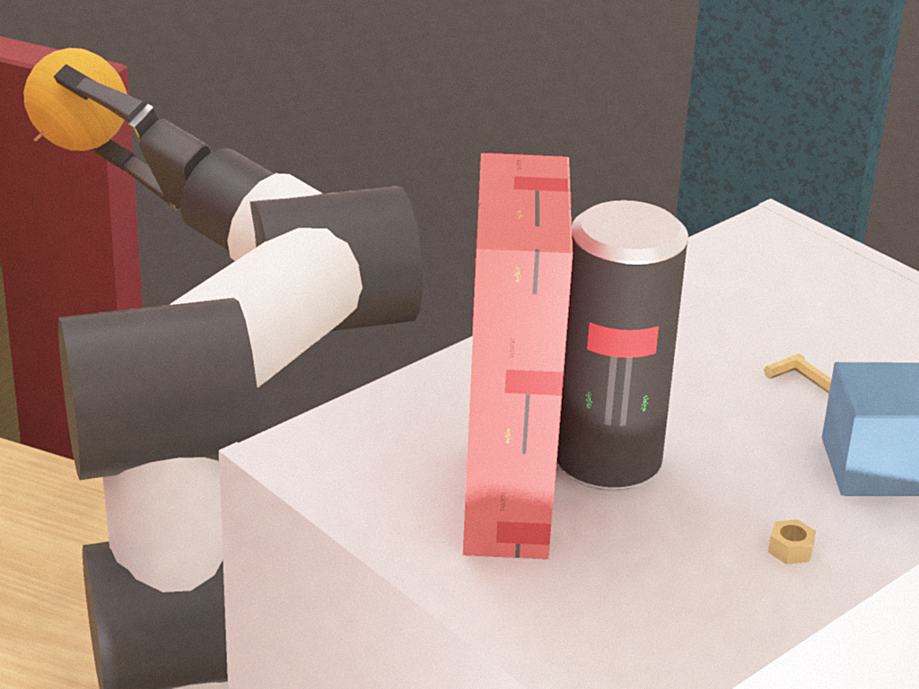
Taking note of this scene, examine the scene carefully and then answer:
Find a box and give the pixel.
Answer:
(517,353)

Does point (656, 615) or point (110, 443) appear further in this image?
point (110, 443)

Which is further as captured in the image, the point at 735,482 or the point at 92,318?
the point at 92,318

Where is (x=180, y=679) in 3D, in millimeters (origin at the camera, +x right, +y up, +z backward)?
(-178, -215, -1235)

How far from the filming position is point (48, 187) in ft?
7.79

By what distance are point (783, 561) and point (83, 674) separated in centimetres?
71.5

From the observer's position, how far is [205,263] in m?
3.19

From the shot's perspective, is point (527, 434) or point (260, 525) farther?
point (260, 525)

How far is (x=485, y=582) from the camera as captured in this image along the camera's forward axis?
86.7cm

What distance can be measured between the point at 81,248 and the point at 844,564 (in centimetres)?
166.5

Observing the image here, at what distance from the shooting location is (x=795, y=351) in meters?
1.04

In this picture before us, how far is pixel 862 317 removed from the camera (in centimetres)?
107.0

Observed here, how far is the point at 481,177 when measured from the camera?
2.773ft

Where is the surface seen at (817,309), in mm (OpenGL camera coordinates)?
(199, 19, -1074)

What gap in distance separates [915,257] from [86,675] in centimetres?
217.1

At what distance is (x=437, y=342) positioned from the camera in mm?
3014

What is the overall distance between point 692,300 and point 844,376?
0.530ft

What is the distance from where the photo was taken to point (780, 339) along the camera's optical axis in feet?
3.44
